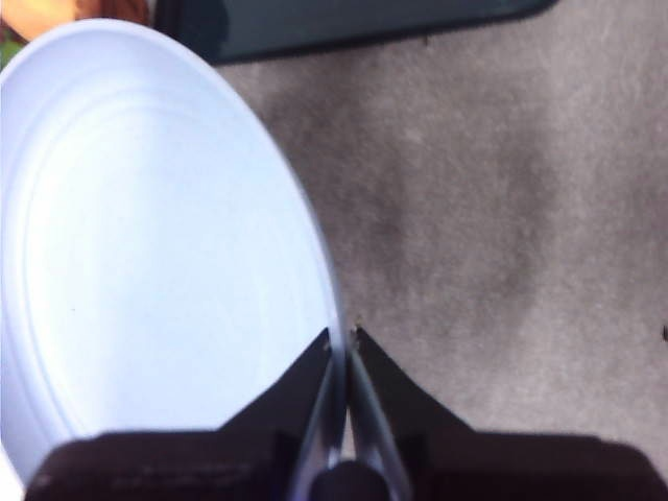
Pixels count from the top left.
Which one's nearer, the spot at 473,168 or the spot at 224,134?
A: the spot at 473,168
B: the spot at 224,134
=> B
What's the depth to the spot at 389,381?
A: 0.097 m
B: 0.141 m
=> A
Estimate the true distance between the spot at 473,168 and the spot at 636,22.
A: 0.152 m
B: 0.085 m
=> B
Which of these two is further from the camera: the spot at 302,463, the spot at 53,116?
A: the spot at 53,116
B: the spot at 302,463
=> A
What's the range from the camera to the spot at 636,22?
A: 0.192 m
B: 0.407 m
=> A
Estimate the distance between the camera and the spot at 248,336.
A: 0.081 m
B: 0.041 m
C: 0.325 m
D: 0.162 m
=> D
